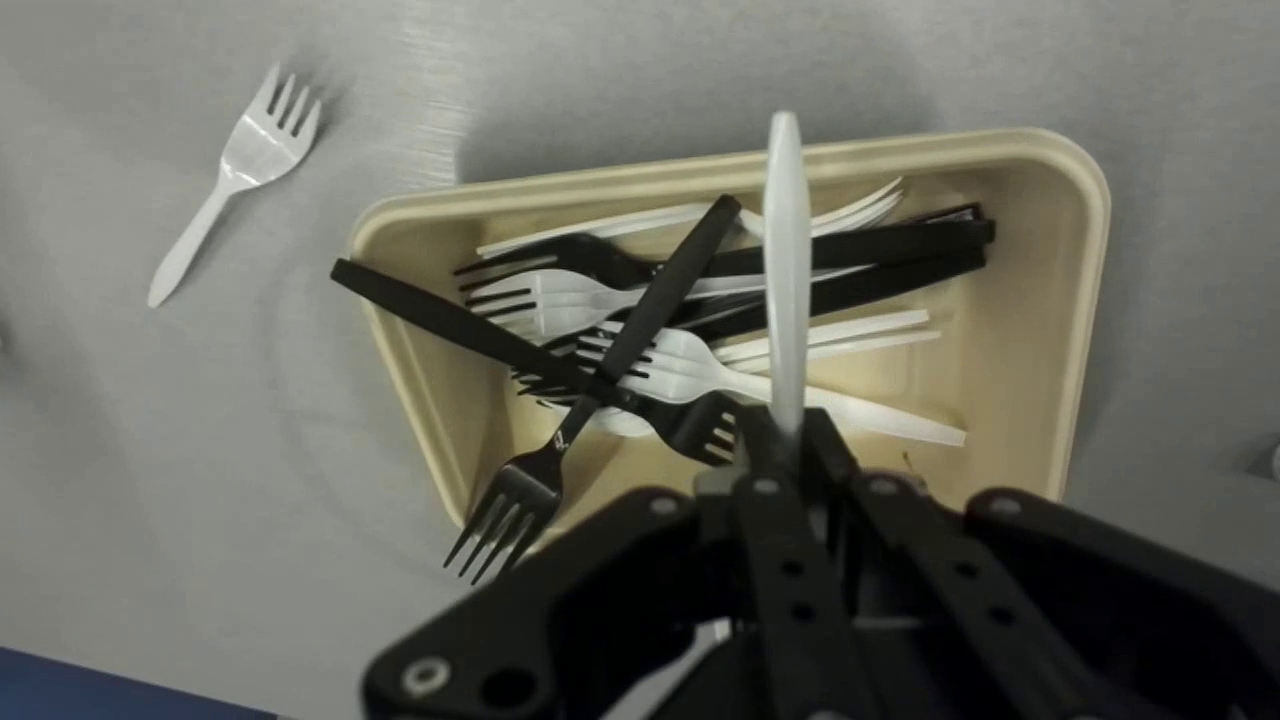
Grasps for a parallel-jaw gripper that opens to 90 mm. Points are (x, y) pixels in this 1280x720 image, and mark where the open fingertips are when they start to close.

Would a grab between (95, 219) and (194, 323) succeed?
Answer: No

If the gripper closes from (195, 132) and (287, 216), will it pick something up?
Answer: Yes

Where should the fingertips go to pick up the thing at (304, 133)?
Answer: [[193, 162], [263, 222]]

